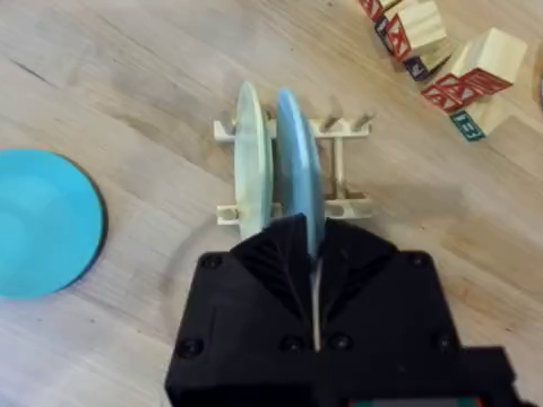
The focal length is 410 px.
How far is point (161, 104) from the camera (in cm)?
33.5
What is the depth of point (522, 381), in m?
0.374
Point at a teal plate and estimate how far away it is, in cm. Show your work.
Location: (26, 218)
Opposite edges: (26, 149), (26, 297)
Size in the image = 297 - 149 = 148 px
Real size ~ 11.3 cm
Depth = focal length * real size / size in the image = 410 * 11.3 / 148 = 31.3 cm
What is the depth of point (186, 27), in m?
0.339
